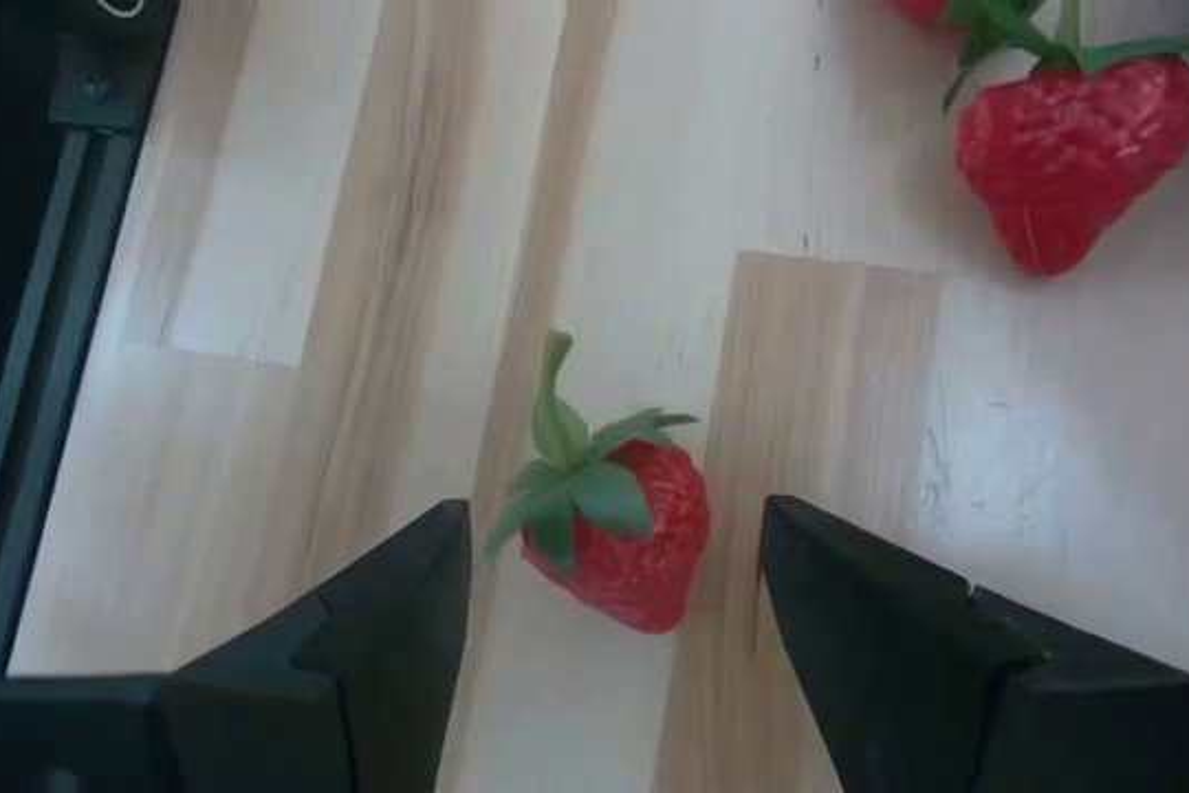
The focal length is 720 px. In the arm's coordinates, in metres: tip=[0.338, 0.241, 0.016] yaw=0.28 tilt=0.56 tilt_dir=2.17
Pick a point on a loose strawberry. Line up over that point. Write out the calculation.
Loose strawberry: pixel (613, 525)
Going straight down, the gripper lands at: (623, 523)
Error right in the image ≈ -0.001 m
Error up in the image ≈ 0.000 m
Image right, in the arm's axes = (cos(yaw), sin(yaw)) = (cos(0.28), sin(0.28)) = (0.961, 0.276)
Image up, in the arm's axes = (-sin(yaw), cos(yaw)) = (-0.276, 0.961)
Move = error right × image right + error up × image up = -0.001 × (0.961, 0.276) + 0.000 × (-0.276, 0.961) = (-0.001, 0.000) m
New position = tip + move = (0.338, 0.241) + (-0.001, 0.000) = (0.337, 0.241) m
Length of the move = √((-0.001)² + 0.000²) = 0.001 m
Lined up before the move (within 0.02 m)? 0.001 < 0.02, so yes
